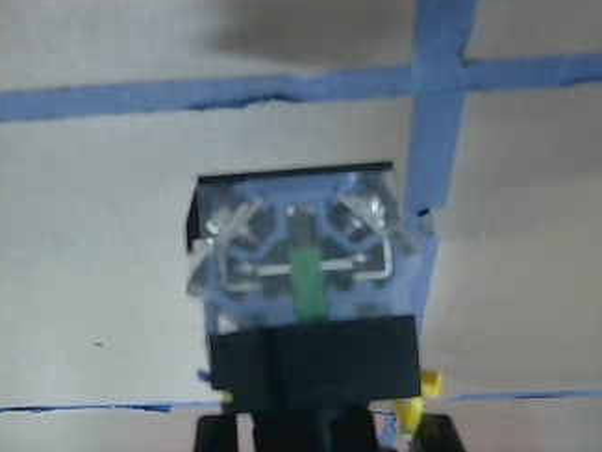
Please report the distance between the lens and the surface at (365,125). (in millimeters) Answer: It's about 179 millimeters away.
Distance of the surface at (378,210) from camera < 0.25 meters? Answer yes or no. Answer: Yes
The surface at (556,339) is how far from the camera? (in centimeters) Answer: About 30.8 centimeters from the camera.
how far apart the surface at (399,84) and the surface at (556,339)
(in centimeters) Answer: The distance is about 17.3 centimeters.
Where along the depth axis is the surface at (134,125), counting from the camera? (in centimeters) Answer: 17.8 centimeters.
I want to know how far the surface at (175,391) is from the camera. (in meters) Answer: 0.372 meters or so.
